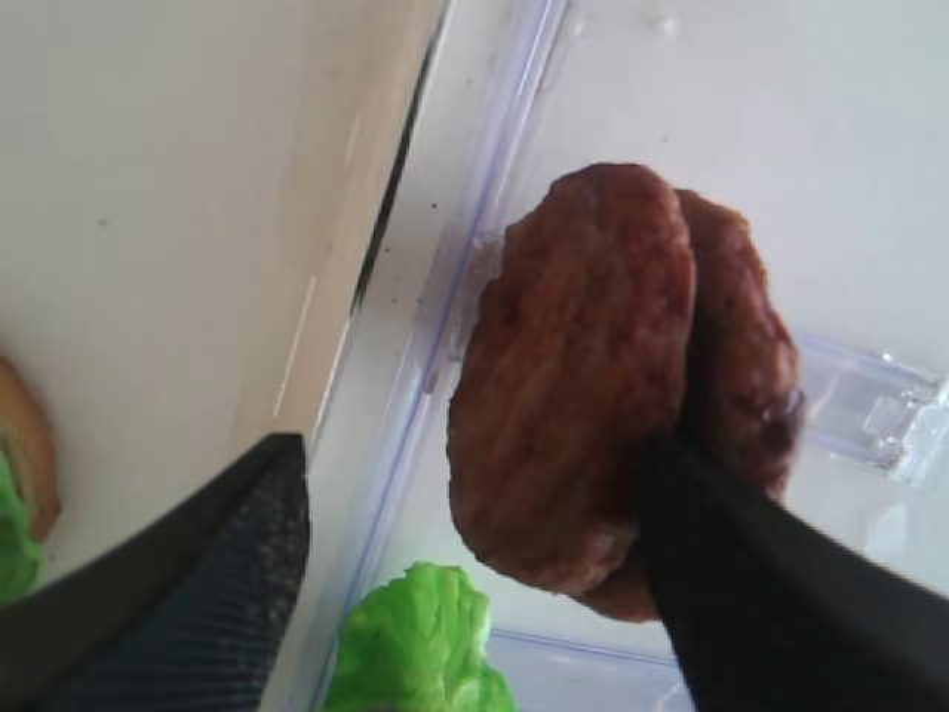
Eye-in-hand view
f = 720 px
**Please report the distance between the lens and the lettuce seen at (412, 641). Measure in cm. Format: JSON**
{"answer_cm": 21.9}

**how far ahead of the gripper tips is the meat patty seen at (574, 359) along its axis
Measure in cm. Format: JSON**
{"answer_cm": 0.7}

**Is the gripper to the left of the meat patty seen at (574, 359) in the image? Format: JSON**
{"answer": true}

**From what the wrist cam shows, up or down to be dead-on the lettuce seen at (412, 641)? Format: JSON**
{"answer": "down"}

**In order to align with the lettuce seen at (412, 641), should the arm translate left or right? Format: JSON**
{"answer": "left"}

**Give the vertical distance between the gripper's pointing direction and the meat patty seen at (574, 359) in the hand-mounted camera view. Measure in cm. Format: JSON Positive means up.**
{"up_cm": 1.9}

